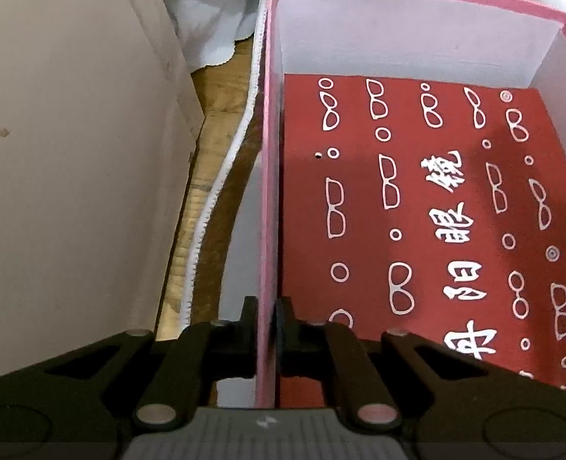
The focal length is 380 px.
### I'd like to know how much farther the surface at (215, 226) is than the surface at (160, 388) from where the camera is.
6.9 inches

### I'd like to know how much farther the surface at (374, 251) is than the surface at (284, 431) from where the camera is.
5.2 inches

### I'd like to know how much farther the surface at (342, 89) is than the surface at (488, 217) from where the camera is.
1.1 inches

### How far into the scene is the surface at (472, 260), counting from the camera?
7.2 inches

